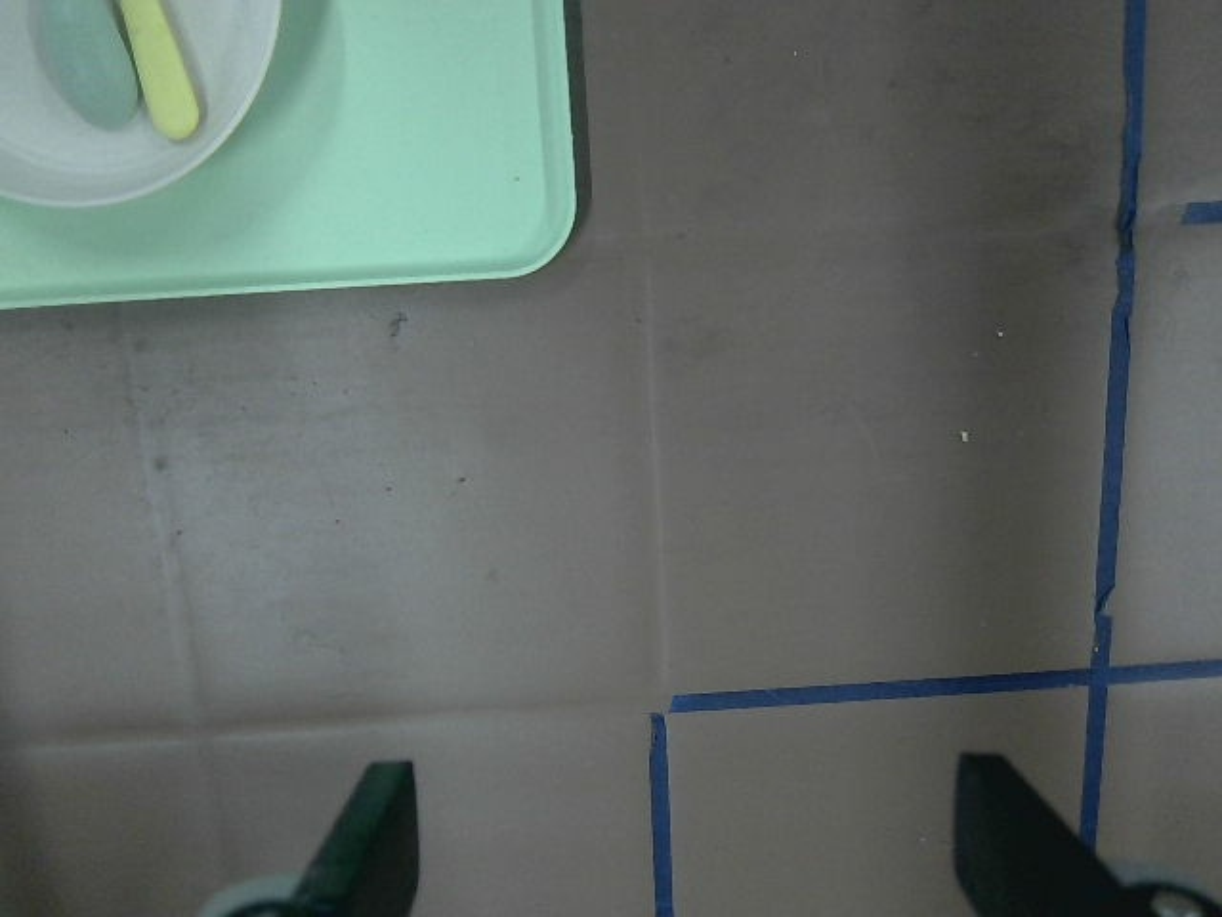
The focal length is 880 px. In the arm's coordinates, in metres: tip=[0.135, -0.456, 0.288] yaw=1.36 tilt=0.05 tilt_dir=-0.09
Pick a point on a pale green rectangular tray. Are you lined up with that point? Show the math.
Pale green rectangular tray: pixel (401, 153)
Going straight down, the gripper lands at: (637, 490)
Gap right in the picture ~ -0.108 m
Gap up in the picture ~ 0.164 m
Picture right, in the arm's axes = (cos(yaw), sin(yaw)) = (cos(1.36), sin(1.36)) = (0.209, 0.978)
Picture up, in the arm's axes = (-sin(yaw), cos(yaw)) = (-0.978, 0.209)
Move = gap right * picture right + gap up * picture up = -0.108 * (0.209, 0.978) + 0.164 * (-0.978, 0.209) = (-0.183, -0.071) m
New position = tip + move = (0.135, -0.456) + (-0.183, -0.071) = (-0.048, -0.527) m
Distance to move = sqrt((-0.183)**2 + (-0.071)**2) = 0.196 m
Lined up (within 0.02 m)? 0.196 >= 0.02, so no
